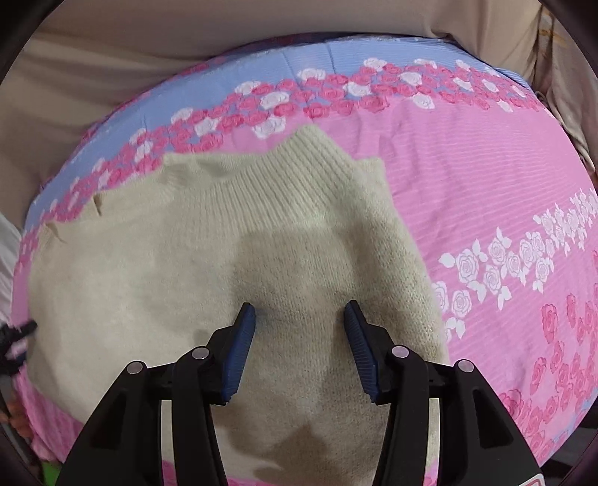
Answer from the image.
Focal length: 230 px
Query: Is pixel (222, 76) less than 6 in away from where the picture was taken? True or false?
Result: false
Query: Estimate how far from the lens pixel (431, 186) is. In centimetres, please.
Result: about 15.7 cm
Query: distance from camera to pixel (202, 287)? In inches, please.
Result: about 5.5 in
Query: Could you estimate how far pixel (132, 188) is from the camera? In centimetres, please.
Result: about 20.0 cm
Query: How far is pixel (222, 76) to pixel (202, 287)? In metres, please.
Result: about 0.317 m
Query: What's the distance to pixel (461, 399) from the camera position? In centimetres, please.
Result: about 4.7 cm
